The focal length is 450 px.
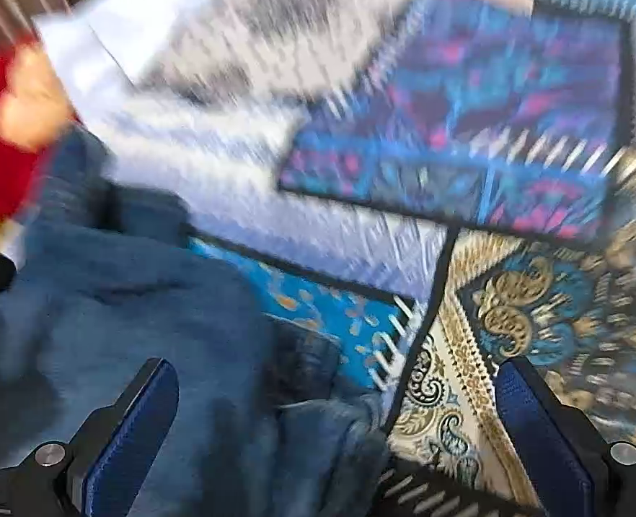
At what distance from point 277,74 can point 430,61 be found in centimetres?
12.3

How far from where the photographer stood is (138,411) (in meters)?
0.086

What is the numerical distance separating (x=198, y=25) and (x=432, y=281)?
1.192 ft

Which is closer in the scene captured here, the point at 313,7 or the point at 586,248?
the point at 586,248

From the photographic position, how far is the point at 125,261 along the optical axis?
0.186 metres

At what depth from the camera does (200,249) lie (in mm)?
289

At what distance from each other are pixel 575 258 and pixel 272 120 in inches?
8.41

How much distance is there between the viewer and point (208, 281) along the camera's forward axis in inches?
7.05

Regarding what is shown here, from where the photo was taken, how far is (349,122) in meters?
0.261

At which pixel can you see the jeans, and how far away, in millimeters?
(129, 342), 173 millimeters

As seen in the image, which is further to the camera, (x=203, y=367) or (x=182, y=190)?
(x=182, y=190)

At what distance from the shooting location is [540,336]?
0.559 feet

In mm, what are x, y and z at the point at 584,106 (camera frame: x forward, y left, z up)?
(197, -143, 81)

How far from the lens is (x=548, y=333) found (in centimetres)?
16.9

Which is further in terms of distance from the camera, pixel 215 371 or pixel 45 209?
pixel 45 209

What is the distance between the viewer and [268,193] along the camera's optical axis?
279 millimetres

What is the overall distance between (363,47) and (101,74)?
295mm

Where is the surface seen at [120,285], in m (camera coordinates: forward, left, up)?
(0.184, 0.088, -0.013)
